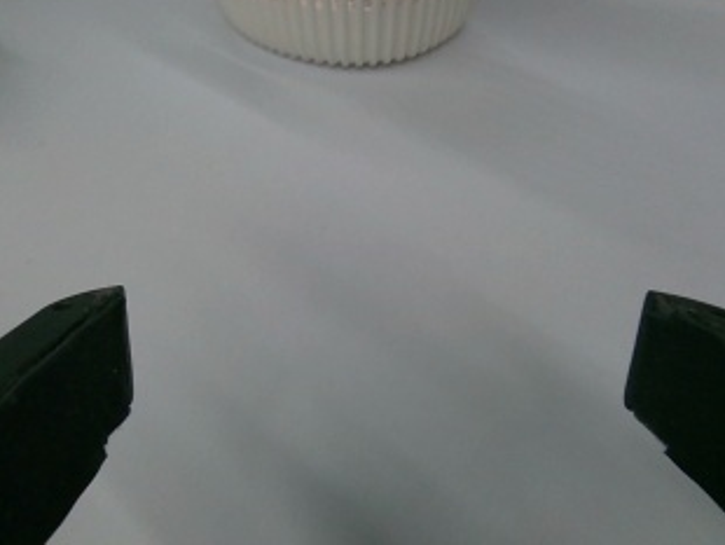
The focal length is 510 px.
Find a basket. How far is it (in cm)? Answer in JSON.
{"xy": [347, 19], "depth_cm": 23.9}
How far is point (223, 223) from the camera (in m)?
0.199
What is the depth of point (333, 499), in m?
0.135
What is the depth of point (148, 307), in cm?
17.7
